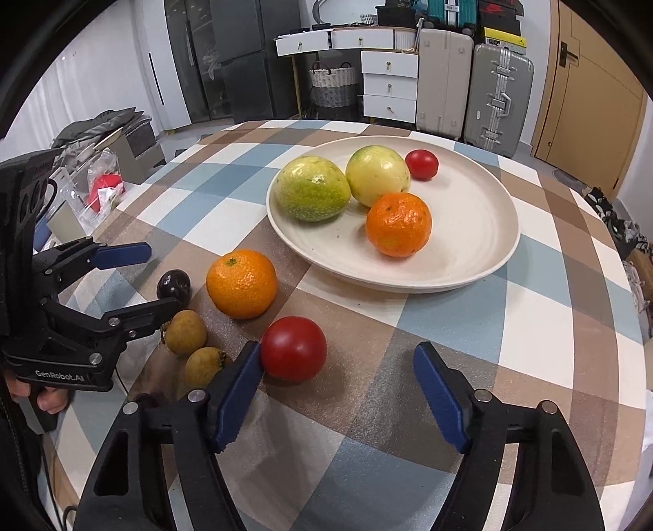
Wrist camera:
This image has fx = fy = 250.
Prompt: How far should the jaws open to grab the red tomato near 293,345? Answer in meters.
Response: 0.029 meters.

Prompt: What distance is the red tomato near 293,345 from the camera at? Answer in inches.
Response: 4.1 inches.

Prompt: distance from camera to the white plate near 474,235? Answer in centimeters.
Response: 16.9 centimeters.

